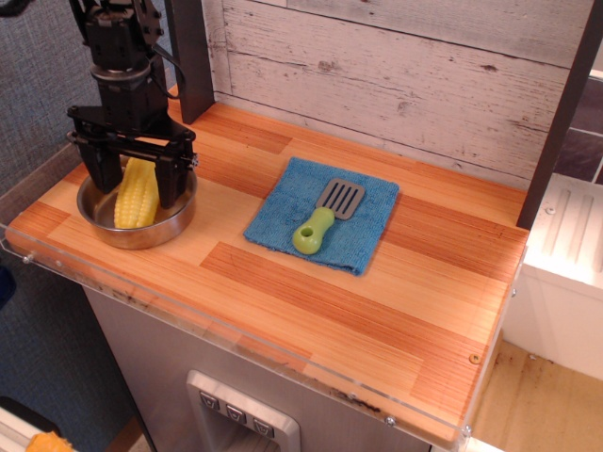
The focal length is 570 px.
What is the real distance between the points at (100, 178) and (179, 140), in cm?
7.6
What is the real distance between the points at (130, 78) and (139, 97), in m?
0.021
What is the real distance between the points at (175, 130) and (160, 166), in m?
0.029
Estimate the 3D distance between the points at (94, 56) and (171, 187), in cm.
10.6
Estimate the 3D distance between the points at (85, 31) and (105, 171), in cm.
11.4
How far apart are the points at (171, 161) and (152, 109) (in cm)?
4.2
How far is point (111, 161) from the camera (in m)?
0.460
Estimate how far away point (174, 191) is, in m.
0.436
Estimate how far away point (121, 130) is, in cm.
41.3
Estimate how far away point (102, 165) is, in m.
0.448
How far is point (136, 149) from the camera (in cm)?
43.1
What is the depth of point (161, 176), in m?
0.427
